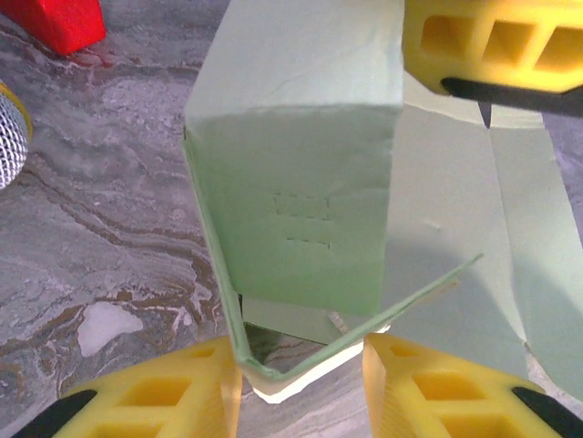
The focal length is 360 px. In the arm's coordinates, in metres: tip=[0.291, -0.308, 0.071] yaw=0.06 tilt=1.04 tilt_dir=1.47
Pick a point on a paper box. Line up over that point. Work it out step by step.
Paper box: at (301, 202)
Going straight down, the gripper lands at: (301, 354)
Error right in the picture ≈ -0.011 m
Error up in the picture ≈ 0.019 m
Picture right, in the arm's axes = (cos(yaw), sin(yaw)) = (cos(0.06), sin(0.06)) = (0.998, 0.060)
Picture up, in the arm's axes = (-sin(yaw), cos(yaw)) = (-0.060, 0.998)
Move = error right × picture right + error up × picture up = -0.011 × (0.998, 0.060) + 0.019 × (-0.060, 0.998) = (-0.012, 0.018) m
New position = tip + move = (0.291, -0.308) + (-0.012, 0.018) = (0.279, -0.290) m
Length of the move = √((-0.012)² + 0.018²) = 0.022 m
Lined up already (within 0.02 m)? 0.022 ≥ 0.02, so no
